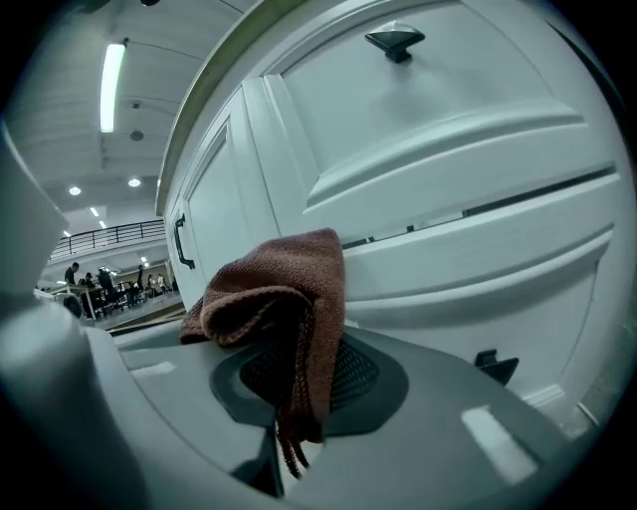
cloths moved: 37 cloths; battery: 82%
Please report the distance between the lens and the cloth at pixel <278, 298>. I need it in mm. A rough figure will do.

78 millimeters

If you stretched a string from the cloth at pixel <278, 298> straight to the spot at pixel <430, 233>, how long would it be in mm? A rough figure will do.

87 millimeters

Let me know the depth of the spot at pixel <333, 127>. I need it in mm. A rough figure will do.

87 millimeters

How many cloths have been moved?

37 cloths have been moved.

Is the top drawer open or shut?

It is shut.

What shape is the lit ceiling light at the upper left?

It is a long, narrow rectangle.

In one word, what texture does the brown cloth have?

Knitted

